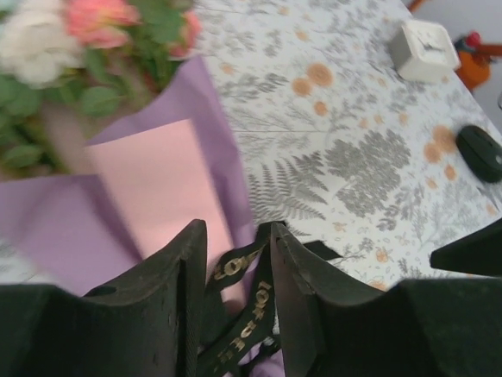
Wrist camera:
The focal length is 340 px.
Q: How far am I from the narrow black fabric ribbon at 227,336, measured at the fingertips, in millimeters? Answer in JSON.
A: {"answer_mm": 148}
